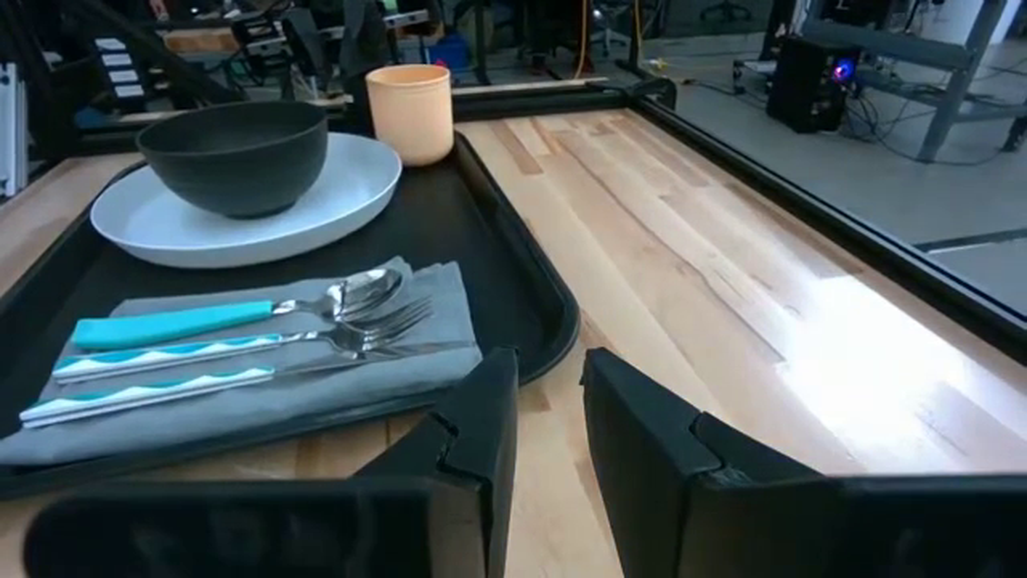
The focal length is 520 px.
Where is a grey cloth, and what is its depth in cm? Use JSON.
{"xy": [215, 415], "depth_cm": 27.0}
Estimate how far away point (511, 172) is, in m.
0.567
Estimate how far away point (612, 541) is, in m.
0.234
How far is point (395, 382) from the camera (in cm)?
28.1
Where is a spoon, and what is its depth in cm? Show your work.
Position in the image: (105, 334)
Endpoints: (73, 344), (399, 288)
Size in the image = √((399 - 73)² + (344 - 288)²) = 331 px
Real size ≈ 19.8 cm
Distance = focal length · real size / size in the image = 520 · 19.8 / 331 = 31.1 cm
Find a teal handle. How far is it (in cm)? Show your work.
Position in the image: (145, 329)
Endpoints: (72, 337), (269, 316)
Size in the image = √((269 - 72)² + (337 - 316)²) = 198 px
Real size ≈ 11.5 cm
Distance = focal length · real size / size in the image = 520 · 11.5 / 198 = 30.2 cm
